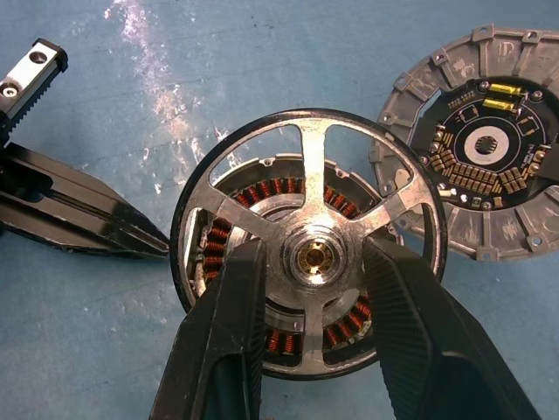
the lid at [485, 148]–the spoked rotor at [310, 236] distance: 0.087 m
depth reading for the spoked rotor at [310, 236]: 0.096 m
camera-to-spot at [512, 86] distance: 0.129 m
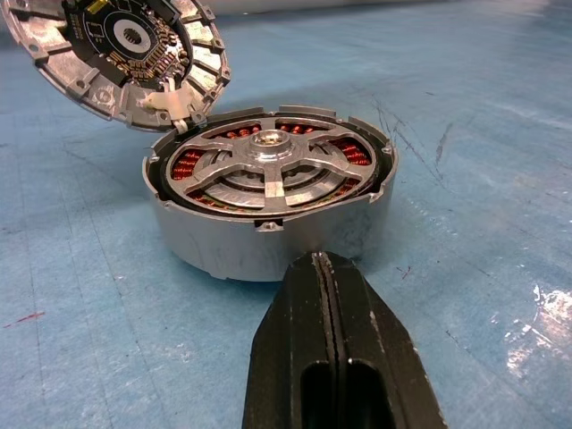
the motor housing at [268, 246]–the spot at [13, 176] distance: 0.167 m
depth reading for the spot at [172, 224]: 0.111 m
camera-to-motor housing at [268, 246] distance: 0.103 m
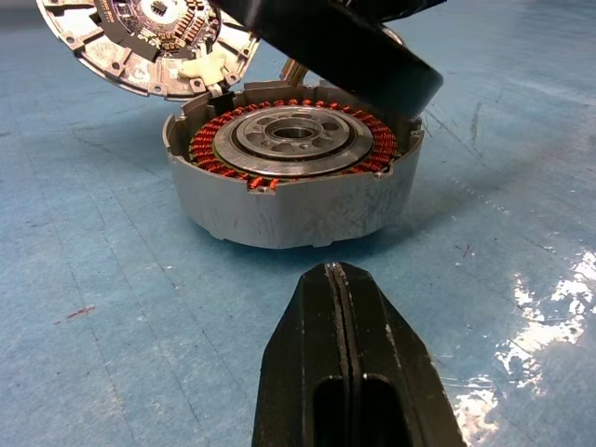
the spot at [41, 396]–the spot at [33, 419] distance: 0.006 m
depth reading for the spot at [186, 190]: 0.119 m
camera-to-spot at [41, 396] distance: 0.094 m
